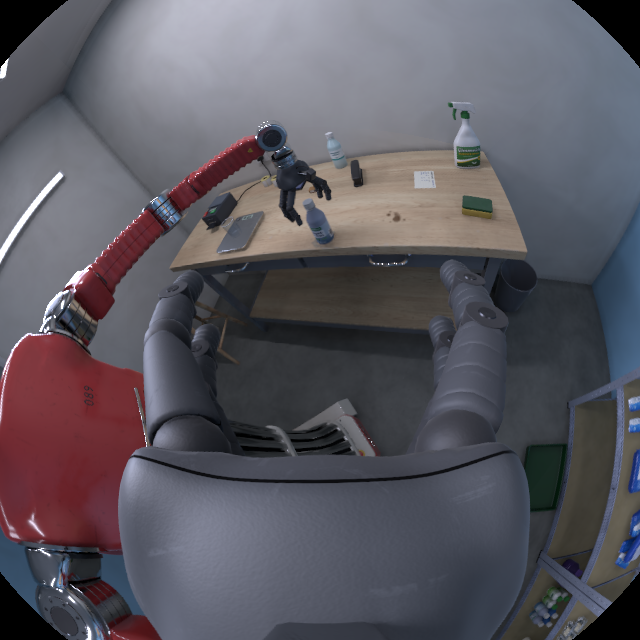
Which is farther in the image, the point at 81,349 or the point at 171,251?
the point at 171,251

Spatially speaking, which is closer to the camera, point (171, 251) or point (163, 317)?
point (163, 317)

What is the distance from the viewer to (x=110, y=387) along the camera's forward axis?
10.91 inches

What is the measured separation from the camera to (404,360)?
1.344 m

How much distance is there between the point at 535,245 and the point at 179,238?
258.2 centimetres

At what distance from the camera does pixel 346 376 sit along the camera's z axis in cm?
142.8

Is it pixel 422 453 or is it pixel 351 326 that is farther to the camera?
pixel 351 326

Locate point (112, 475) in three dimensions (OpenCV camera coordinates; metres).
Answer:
(-0.261, 0.196, 0.184)

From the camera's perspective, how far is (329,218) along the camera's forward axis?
2.590 ft

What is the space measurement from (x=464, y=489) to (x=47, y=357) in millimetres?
451

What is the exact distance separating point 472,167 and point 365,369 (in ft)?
3.852

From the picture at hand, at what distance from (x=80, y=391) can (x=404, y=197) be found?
94.5 cm

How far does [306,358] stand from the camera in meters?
1.584

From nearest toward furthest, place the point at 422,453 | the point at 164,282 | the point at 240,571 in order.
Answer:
the point at 240,571, the point at 422,453, the point at 164,282

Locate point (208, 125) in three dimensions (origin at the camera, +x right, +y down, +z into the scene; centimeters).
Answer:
(-57.9, -101.0, 89.9)

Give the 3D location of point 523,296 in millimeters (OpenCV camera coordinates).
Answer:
(1116, -129, 1019)

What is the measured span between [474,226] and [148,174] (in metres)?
1.955

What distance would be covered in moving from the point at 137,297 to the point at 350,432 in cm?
170.1

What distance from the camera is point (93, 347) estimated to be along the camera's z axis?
1153 mm

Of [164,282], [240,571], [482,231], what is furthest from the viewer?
[164,282]

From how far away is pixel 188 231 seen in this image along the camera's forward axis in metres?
1.801

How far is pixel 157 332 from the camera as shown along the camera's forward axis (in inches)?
2.77

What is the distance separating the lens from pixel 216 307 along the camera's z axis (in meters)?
2.184
